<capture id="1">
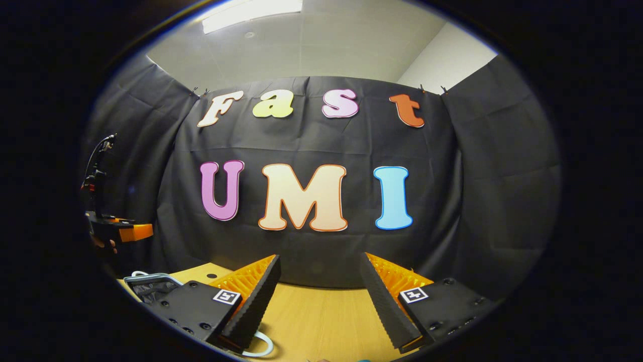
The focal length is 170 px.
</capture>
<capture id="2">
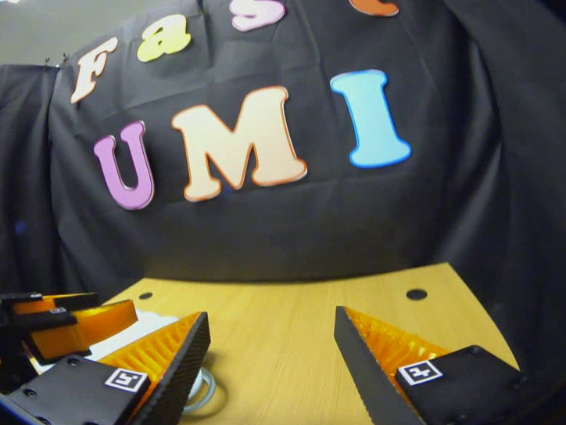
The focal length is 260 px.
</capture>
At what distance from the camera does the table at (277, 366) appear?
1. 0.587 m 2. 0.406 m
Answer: 2
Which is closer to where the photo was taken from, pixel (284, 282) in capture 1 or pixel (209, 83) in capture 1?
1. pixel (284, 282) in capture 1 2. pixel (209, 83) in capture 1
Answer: 1
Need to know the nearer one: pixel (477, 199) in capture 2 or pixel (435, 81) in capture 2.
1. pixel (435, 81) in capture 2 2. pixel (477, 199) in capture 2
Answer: 1
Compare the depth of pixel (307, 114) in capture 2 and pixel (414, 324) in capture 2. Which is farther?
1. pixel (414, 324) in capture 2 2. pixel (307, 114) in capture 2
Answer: 2
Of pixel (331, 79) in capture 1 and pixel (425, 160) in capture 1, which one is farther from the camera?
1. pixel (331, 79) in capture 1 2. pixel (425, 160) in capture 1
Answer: 1
